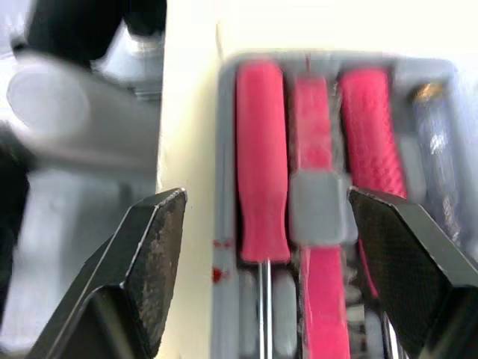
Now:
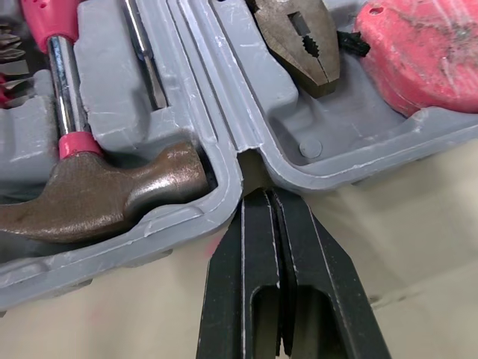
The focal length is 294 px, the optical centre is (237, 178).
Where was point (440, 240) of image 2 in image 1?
out of view
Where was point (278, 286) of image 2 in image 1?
on the gripper
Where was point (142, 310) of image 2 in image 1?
out of view
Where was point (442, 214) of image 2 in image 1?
out of view
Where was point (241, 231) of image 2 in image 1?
on the gripper
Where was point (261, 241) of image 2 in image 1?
on the gripper
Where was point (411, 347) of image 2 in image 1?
out of view
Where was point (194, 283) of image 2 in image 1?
out of view
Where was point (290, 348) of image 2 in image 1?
on the gripper
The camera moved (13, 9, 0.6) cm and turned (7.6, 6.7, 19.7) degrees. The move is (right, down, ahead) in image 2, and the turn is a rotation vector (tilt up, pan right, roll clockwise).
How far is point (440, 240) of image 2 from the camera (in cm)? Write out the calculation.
In image 1: out of view, so can't triangulate
Estimated depth ≈ 9.9 cm
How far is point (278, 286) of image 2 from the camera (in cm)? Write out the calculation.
In image 1: it moves with the camera, so can't triangulate
Estimated depth ≈ 5.8 cm
